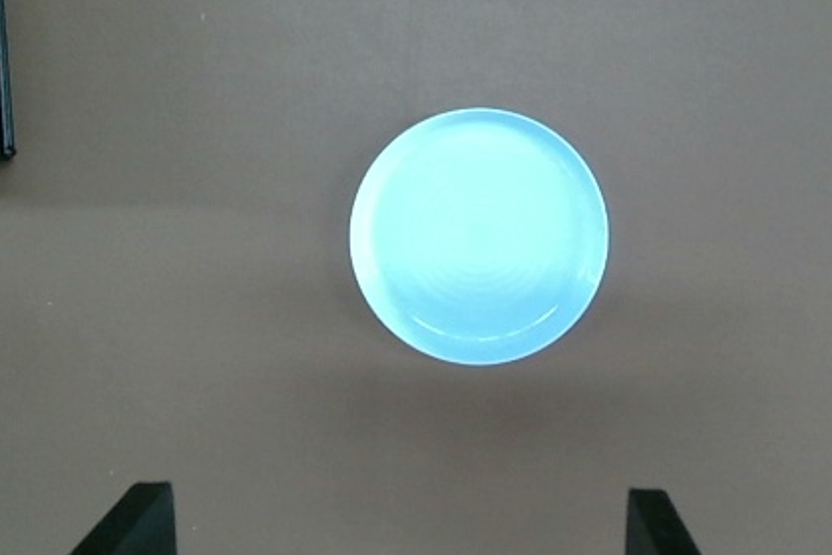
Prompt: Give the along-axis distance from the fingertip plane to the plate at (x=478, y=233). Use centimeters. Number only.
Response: 40.6

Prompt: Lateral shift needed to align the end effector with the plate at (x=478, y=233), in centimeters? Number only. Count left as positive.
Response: -2.9

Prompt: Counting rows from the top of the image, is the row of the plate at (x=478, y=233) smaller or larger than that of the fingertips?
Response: smaller

